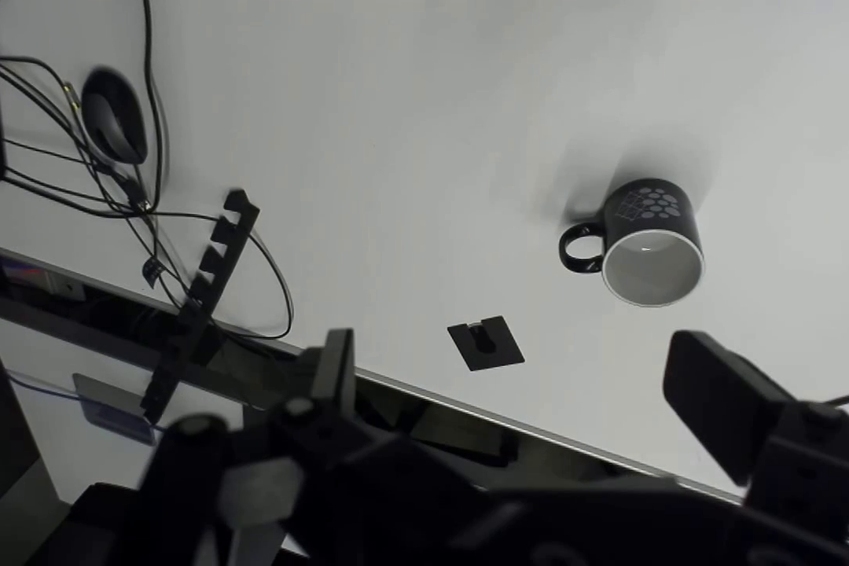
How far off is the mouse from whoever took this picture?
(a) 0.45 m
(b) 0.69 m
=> (b) 0.69 m
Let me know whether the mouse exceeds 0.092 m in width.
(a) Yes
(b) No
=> (b) No
